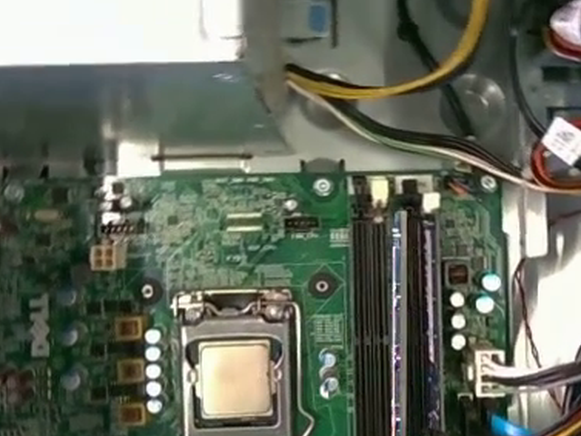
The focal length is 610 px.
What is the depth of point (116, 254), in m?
0.26
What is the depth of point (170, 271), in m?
0.26
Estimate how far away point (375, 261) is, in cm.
26.2
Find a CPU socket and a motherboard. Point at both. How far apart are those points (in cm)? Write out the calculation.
CPU socket: at (236, 333), depth ≈ 25.9 cm
Motherboard: at (191, 345), depth ≈ 25.8 cm
Difference across the image ≈ 2.0 cm
Depth difference = 25.9 - 25.8 = 0.1 cm
Total distance = sqrt(difference across the image^2 + depth difference^2) = sqrt(2.0^2 + 0.1^2) = 2.0 cm
